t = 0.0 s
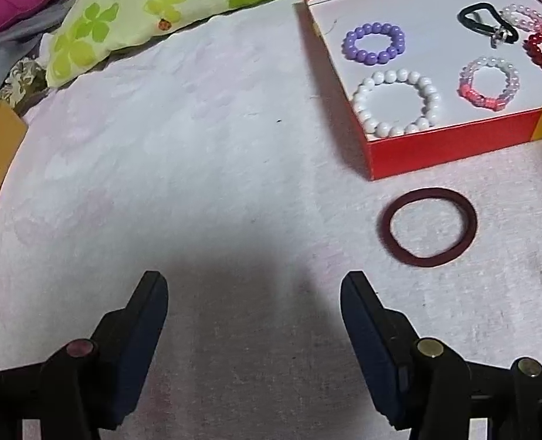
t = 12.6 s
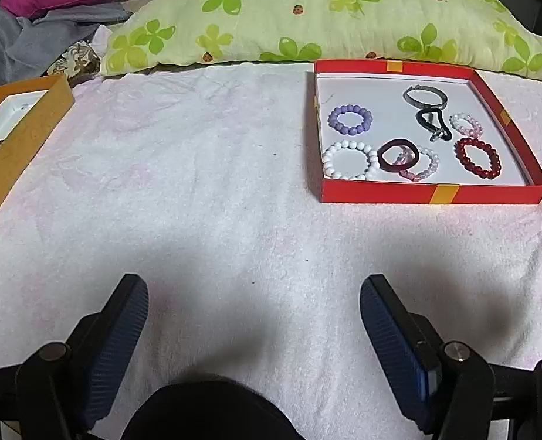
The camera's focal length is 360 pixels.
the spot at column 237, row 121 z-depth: 0.449m.
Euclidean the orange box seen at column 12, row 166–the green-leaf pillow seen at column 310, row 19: 0.507m.
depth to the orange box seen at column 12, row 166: 0.401m.
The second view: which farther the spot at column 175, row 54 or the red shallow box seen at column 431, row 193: The spot at column 175, row 54.
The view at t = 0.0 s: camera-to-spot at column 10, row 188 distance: 0.344m.
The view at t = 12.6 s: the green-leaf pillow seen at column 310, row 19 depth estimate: 0.511m.
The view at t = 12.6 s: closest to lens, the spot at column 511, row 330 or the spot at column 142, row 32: The spot at column 511, row 330.
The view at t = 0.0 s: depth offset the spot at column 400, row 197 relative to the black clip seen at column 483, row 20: -0.056m.
